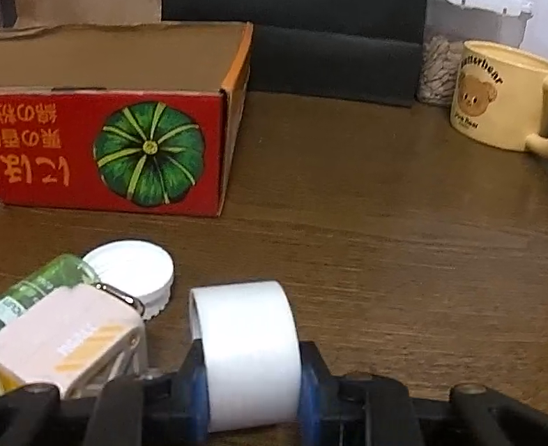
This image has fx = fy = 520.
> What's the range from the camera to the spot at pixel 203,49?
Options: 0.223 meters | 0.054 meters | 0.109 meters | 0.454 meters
0.454 meters
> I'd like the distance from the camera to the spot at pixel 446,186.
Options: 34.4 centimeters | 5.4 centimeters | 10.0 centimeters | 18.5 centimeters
34.4 centimeters
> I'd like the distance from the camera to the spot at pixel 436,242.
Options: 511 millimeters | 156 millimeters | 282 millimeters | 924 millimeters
282 millimeters
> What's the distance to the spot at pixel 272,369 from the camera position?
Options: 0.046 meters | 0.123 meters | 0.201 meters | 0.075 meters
0.123 meters
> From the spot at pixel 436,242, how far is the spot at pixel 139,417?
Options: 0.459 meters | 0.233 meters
0.233 meters
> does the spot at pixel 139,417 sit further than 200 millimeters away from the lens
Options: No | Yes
No
